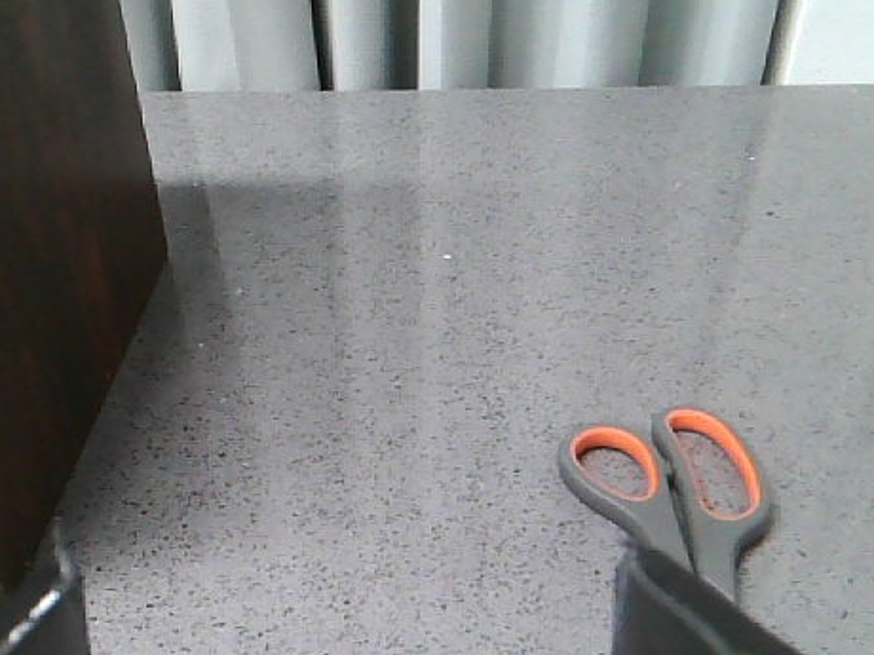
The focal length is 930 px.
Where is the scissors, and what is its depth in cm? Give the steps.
Position in the image: (667, 517)
Edge pixels: (591, 425), (765, 534)
Apparent size = √((765 − 591)² + (534 − 425)²) = 205 px
Actual size ≈ 7.7 cm
Distance from the camera = focal length × actual size / apparent size = 930 × 7.7 / 205 = 34.9 cm
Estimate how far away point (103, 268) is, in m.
0.43
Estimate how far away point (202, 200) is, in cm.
58.6
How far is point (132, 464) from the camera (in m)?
0.40
